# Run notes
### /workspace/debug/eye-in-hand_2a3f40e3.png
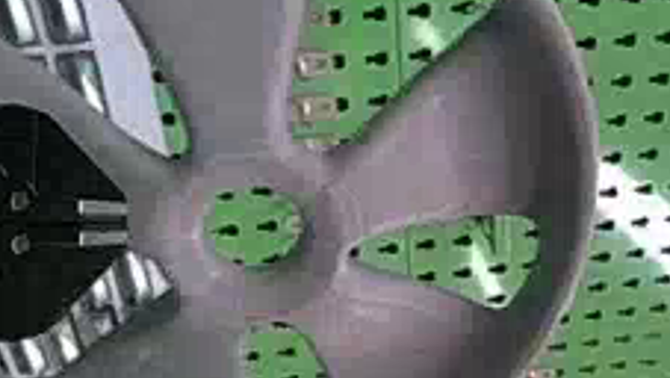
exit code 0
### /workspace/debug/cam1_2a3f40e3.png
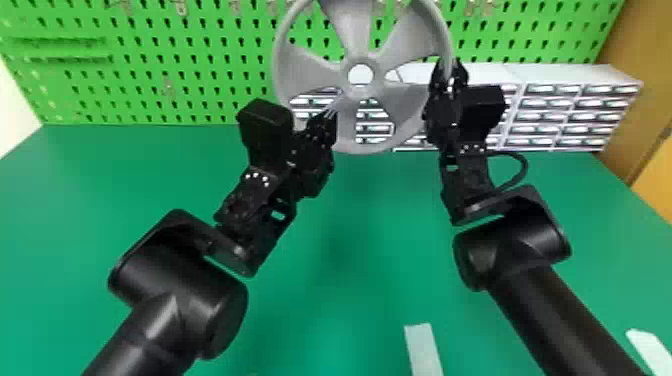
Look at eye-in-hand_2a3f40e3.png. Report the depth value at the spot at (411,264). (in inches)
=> 33.2
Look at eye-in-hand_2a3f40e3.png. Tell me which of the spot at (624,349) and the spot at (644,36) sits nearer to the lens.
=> spot at (644,36)
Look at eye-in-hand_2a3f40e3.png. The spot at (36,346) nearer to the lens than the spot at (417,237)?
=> Yes
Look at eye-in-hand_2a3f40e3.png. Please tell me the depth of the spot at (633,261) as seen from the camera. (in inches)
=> 34.0
